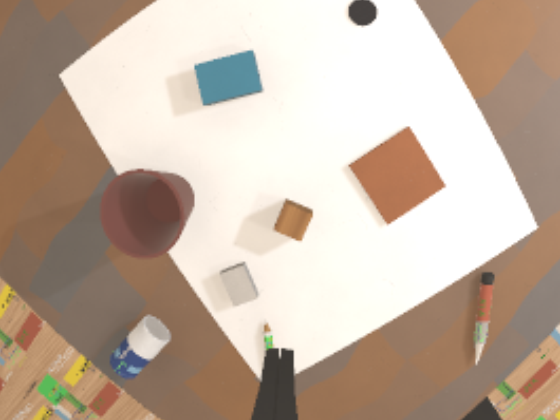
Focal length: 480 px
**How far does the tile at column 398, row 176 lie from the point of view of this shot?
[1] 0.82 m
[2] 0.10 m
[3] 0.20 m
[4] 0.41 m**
[4]

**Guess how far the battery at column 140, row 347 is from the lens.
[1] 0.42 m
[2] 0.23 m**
[1]

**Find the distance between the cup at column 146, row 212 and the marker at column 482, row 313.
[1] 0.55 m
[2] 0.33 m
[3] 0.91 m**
[2]

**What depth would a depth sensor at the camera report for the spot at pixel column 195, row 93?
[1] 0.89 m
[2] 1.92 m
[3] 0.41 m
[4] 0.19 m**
[3]

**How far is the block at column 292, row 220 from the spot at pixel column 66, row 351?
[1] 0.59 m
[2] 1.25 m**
[2]

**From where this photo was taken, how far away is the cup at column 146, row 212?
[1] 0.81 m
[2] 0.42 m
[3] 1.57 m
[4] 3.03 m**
[2]

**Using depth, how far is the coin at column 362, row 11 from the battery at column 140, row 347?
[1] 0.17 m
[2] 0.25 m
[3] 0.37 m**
[3]

